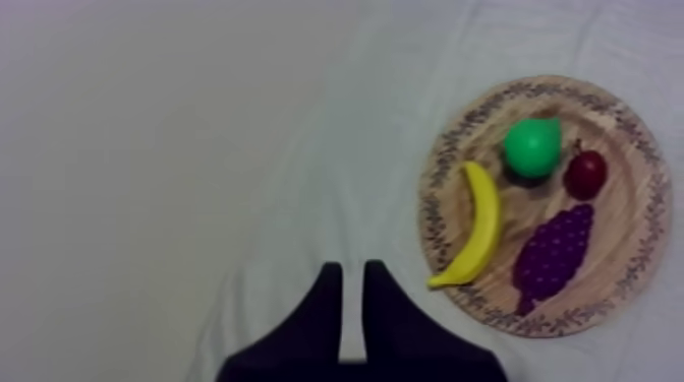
Tell me the distance from the camera to the point at (664, 123). Report lengths in centimeters. Answer in a sentence.
Measured from the camera, the point at (664, 123) is 37.1 cm away.

How far is it from the point at (664, 317) over to the point at (169, 180)? Report lengths in centimeters. Answer in a sentence.
Measured point to point, the point at (664, 317) and the point at (169, 180) are 64.3 cm apart.

From this vantage point, how far off is the point at (576, 128)? Report lengths in centimeters. Answer in a sentence.
The distance between the lens and the point at (576, 128) is 42.9 cm.

distance from the point at (357, 194) to the point at (664, 123)? Report lengths in centimeters. Answer in a sentence.
In the real scene, the point at (357, 194) and the point at (664, 123) are separated by 44.0 cm, point to point.

Could you tell me how far apart the point at (406, 247) and the point at (127, 357) really are? Report lengths in centimeters. Answer in a sentence.
The distance from the point at (406, 247) to the point at (127, 357) is 45.7 cm.

In terms of distance to the camera, which is greater: the point at (664, 317) or the point at (127, 357)? Answer in a sentence.
Of the point at (664, 317) and the point at (127, 357), the more distant from the viewpoint is the point at (127, 357).

